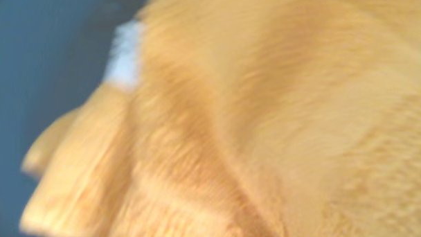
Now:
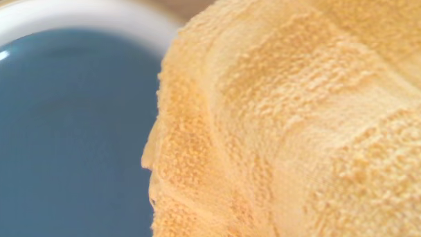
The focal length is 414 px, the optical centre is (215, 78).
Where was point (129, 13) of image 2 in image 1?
out of view
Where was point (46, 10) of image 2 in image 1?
out of view
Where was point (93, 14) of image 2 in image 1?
out of view
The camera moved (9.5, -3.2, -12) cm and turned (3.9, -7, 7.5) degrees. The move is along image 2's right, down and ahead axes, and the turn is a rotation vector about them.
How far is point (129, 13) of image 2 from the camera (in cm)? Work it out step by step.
Same point in image 1: out of view, so can't triangulate
Depth by eye ≈ 32.3 cm
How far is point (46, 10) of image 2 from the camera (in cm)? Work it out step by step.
Same point in image 1: out of view, so can't triangulate
Depth by eye ≈ 31.3 cm
